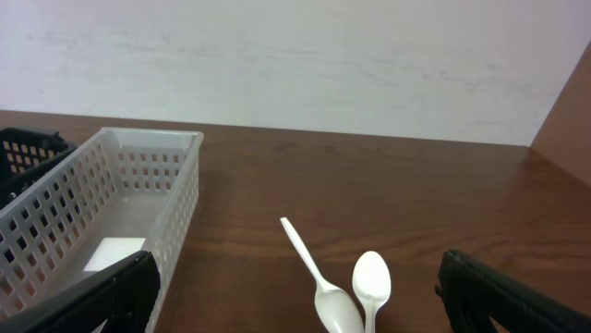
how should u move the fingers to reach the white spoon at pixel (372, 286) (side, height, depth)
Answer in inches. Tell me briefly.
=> Travel 3.0in to the right, 6.1in down and 5.6in forward.
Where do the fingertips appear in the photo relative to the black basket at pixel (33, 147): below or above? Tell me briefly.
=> The fingertips appear below the black basket at pixel (33, 147) in the photo.
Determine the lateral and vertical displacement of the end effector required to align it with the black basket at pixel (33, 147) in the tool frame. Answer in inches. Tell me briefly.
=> You'd move 11.8in to the left and 2.0in down.
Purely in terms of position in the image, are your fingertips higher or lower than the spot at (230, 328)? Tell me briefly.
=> In the image, the fingertips appear higher than the spot at (230, 328).
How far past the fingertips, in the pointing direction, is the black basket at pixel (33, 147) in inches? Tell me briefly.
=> I'd say 9.6in.
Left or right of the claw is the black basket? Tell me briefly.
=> Looks like left.
